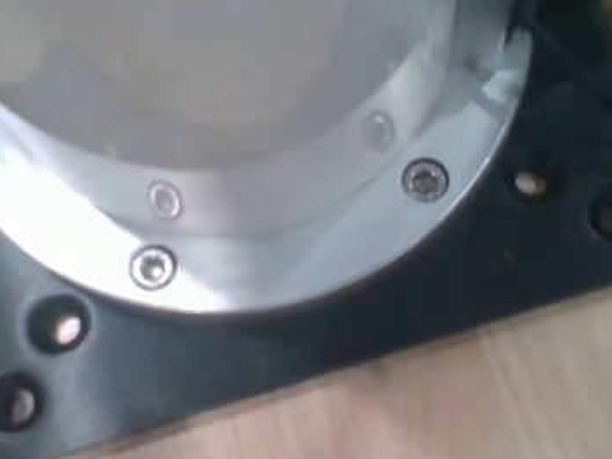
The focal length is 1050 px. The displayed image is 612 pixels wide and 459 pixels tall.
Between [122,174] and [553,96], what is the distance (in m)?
0.089

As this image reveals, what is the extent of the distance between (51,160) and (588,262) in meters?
0.104

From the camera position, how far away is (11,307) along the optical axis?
21.0 centimetres

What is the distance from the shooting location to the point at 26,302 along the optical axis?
0.689 ft

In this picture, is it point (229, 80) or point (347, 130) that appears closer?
point (229, 80)

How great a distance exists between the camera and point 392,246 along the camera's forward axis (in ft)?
0.647

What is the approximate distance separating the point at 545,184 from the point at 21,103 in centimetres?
10.9

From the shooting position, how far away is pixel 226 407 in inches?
8.13

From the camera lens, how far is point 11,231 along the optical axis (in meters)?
0.203

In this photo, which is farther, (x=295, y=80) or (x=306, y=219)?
(x=306, y=219)

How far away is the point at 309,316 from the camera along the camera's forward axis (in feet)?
0.674

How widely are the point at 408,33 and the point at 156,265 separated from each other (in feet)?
0.226

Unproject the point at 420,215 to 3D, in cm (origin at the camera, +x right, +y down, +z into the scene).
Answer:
(2.1, -0.3, 19.8)

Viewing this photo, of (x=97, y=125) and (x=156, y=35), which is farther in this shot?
(x=97, y=125)

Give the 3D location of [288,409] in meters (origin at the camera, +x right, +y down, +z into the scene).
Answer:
(-0.003, 0.035, 0.206)

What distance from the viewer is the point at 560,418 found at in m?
0.202

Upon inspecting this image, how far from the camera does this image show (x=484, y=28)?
19.5 centimetres
